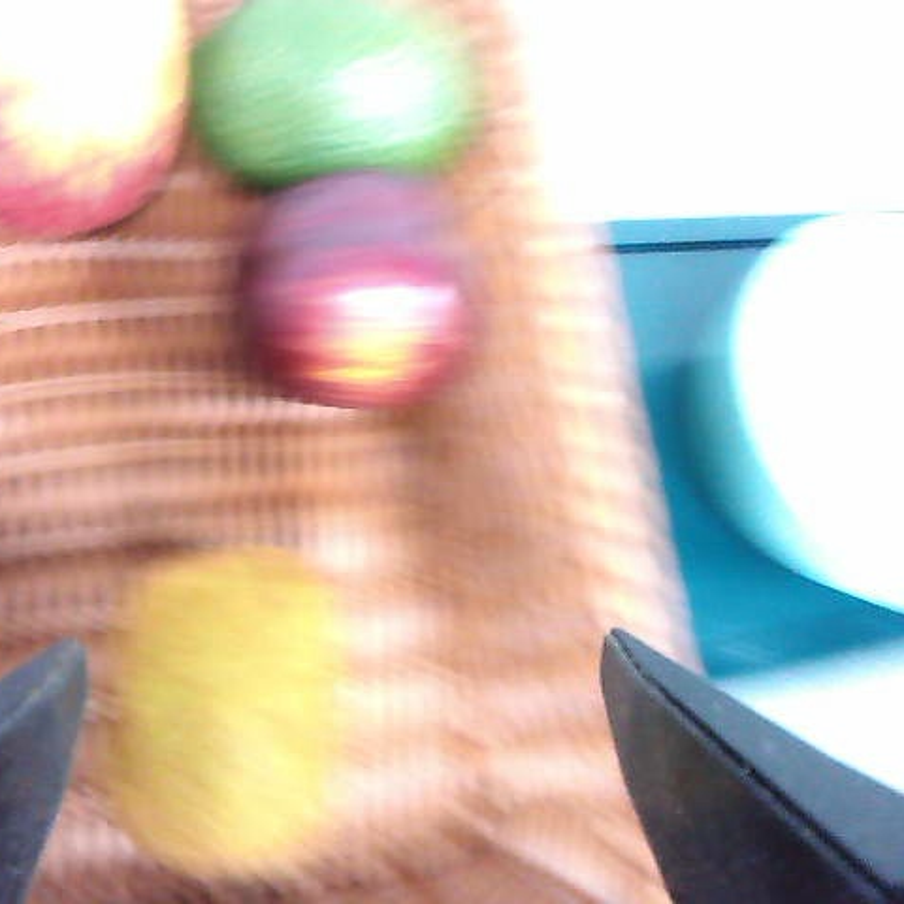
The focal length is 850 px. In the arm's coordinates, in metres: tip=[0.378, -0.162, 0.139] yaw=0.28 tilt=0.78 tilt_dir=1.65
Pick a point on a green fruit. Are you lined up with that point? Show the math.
Green fruit: at (309, 89)
Going straight down, the gripper lands at: (300, 704)
Offset right in the picture ≈ -0.002 m
Offset up in the picture ≈ 0.147 m
Picture right, in the arm's axes = (cos(yaw), sin(yaw)) = (cos(0.28), sin(0.28)) = (0.961, 0.276)
Picture up, in the arm's axes = (-sin(yaw), cos(yaw)) = (-0.276, 0.961)
Move = offset right × picture right + offset up × picture up = -0.002 × (0.961, 0.276) + 0.147 × (-0.276, 0.961) = (-0.042, 0.141) m
Goal = tip + move = (0.378, -0.162) + (-0.042, 0.141) = (0.336, -0.021) m
Length of the move = √((-0.042)² + 0.141²) = 0.147 m
Lined up (within 0.02 m)? 0.147 ≥ 0.02, so no
